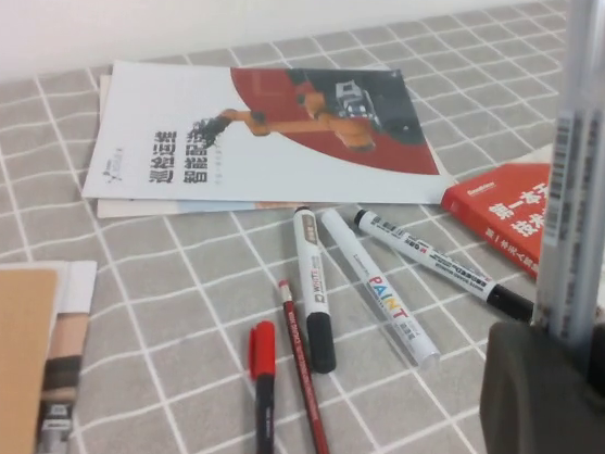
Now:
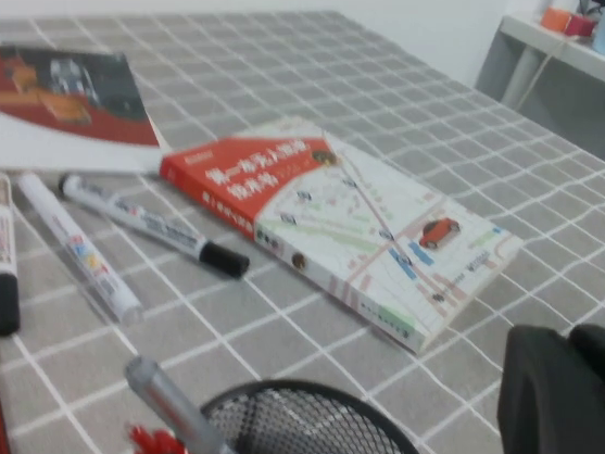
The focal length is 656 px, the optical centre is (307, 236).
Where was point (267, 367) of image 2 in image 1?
hidden
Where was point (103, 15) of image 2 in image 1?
[376, 26]
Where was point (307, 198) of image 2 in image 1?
hidden
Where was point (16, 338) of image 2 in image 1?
[332, 374]
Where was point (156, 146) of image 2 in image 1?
[436, 173]
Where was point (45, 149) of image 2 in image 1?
[338, 179]
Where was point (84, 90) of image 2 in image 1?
[366, 113]
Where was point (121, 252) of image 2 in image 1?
[412, 290]
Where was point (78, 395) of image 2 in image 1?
[389, 439]
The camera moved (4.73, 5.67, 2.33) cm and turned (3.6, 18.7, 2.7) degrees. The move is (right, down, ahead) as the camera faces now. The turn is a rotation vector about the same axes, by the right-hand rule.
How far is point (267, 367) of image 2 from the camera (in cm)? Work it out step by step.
In image 1: hidden, so can't triangulate
Estimated depth ≈ 38.3 cm
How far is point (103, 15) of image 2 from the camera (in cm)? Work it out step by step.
In image 1: (376, 26)
Lens distortion: small
Without the rotation = (376, 26) rotated by (-3.6, -18.7, -2.7) degrees = (151, 69)
Shift in y = 69 − 15 = 54 px
Pixels from centre = 69 − 236 = -167 px
Depth = (focal length × move down − pixels from centre × move ahead) ÷ shift = (656 × 5.67 − (-167) × 2.33) ÷ 54 = (3719.52 − (-389.11)) ÷ 54 = 4108.63 ÷ 54 = 76.1 cm
